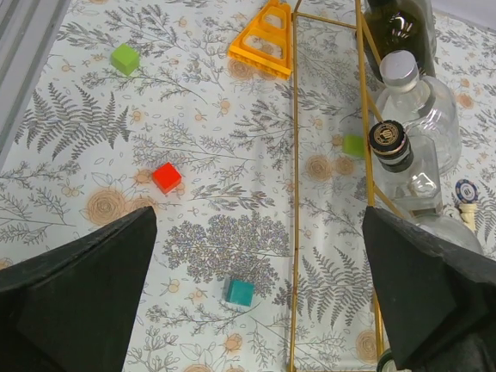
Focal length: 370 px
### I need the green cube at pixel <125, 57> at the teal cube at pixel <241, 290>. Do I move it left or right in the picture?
Right.

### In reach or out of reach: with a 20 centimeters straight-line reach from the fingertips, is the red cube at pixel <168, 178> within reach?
No.

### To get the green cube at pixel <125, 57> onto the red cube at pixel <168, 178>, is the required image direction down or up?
Down.

